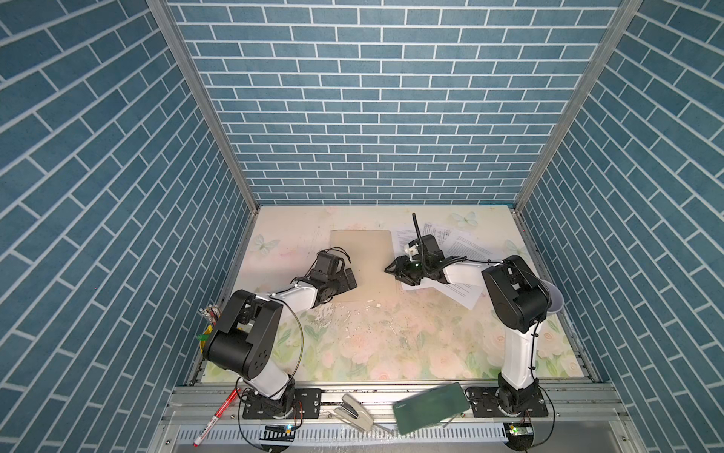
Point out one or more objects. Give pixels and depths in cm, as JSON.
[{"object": "green notebook", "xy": [421, 410], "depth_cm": 73.8}, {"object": "grey stapler", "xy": [350, 410], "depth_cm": 72.4}]
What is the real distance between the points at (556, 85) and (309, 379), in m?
1.182
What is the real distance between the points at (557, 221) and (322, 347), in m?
0.937
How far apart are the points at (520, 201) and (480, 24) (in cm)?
74.0
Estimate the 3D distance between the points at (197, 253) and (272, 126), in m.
0.497
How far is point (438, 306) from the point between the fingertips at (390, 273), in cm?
19.9
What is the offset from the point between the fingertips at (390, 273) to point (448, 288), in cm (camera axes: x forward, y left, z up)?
-0.7, -20.5, -5.1
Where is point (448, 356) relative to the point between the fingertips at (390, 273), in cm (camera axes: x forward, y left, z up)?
-15.3, -16.8, -22.7
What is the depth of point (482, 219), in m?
1.231
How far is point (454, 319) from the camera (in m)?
0.911
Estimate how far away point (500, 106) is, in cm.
93.7
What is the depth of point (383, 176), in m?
1.163
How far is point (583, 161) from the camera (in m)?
0.895
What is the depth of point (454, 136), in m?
1.018
